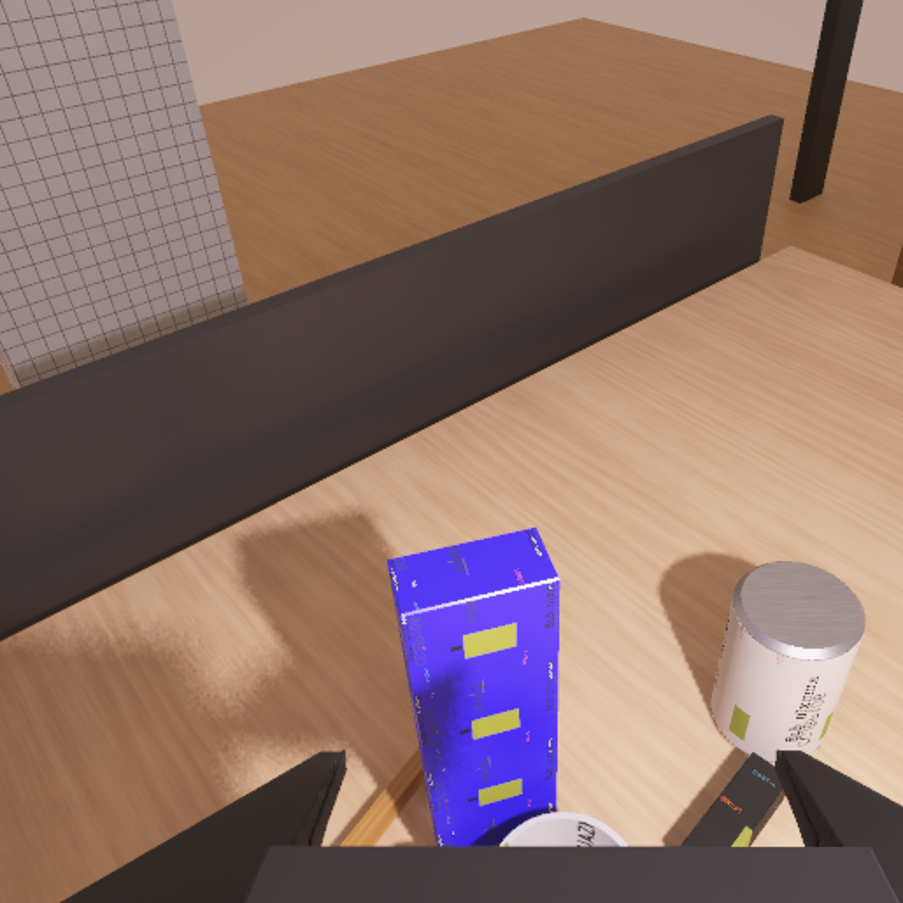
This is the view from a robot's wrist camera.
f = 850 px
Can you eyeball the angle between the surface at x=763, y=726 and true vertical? 0°
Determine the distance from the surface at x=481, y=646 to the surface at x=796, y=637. 205 mm
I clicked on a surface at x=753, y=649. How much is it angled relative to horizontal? 89°
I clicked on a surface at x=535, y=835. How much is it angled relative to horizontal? 89°
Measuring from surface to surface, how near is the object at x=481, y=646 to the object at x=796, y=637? 126 mm
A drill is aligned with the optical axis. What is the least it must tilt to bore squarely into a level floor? 52°
